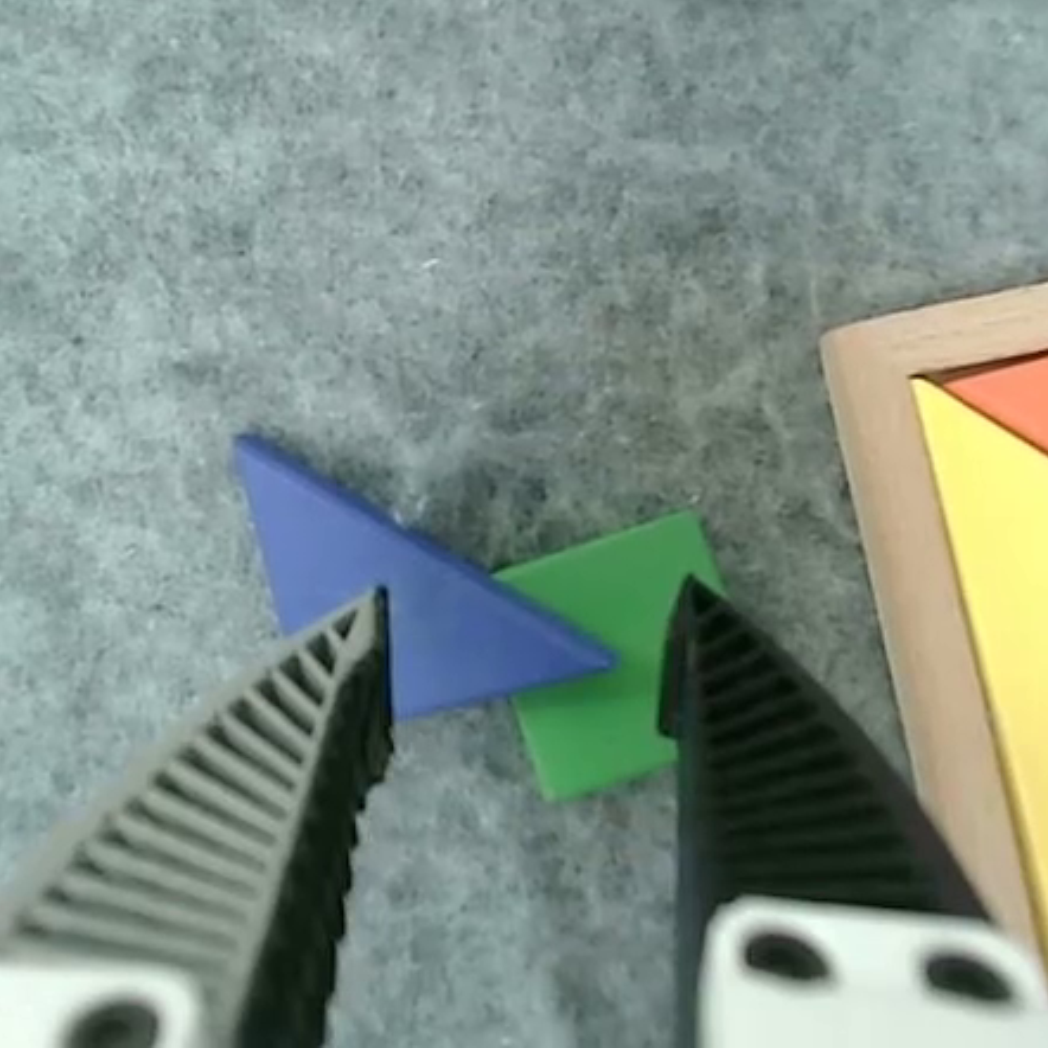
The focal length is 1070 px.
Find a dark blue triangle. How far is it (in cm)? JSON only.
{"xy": [473, 643], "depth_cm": 15.3}
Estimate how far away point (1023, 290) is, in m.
0.169
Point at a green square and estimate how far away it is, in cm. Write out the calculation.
Position in the image: (589, 729)
Edge pixels: (584, 546), (657, 767)
Size in the image = √((657 - 584)² + (767 - 546)²) = 233 px
Real size ≈ 3.5 cm
Depth = focal length · real size / size in the image = 1070 · 3.5 / 233 = 16.1 cm
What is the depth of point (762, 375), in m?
0.175
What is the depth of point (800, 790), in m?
0.095
